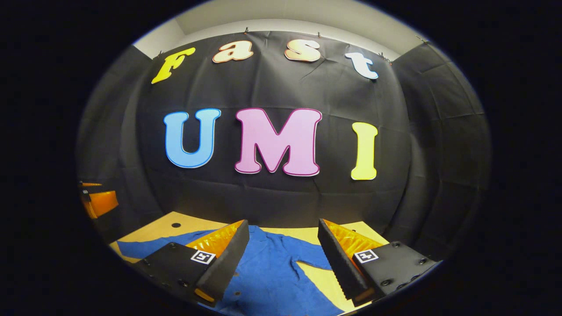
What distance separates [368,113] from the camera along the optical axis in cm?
59.6

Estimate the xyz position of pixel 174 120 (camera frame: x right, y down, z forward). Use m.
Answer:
(-0.546, -0.233, 0.527)

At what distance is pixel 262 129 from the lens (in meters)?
0.56

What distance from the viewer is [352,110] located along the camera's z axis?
0.59 m

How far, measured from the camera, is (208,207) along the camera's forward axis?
0.60 metres

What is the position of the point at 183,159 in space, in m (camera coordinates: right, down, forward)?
(-0.475, -0.011, 0.556)

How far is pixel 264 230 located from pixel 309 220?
0.22m

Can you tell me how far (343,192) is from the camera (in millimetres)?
608

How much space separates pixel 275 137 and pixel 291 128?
7.8 centimetres

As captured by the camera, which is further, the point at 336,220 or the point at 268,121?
the point at 336,220

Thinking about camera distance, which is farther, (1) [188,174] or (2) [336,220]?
(2) [336,220]

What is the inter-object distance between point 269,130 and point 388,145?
63.8 cm

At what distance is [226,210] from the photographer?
610 millimetres

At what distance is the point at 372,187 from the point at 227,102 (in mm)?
852

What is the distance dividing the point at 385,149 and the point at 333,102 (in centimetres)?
39.8

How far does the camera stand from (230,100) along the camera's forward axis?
1.827 ft

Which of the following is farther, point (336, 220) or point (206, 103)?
point (336, 220)

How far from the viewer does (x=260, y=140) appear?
1.849ft

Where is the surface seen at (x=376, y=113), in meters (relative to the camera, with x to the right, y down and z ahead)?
(0.515, -0.299, 0.601)

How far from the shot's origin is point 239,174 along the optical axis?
58.3 centimetres

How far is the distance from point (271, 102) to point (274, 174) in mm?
349
